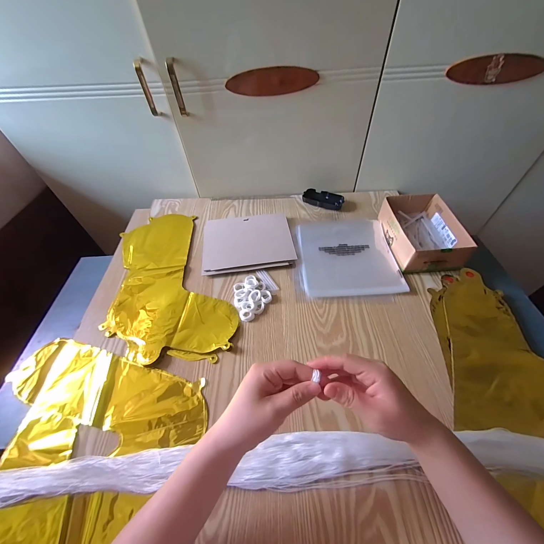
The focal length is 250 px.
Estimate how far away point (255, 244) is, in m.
0.585
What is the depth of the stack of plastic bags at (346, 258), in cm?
56.1
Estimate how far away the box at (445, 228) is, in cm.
54.8
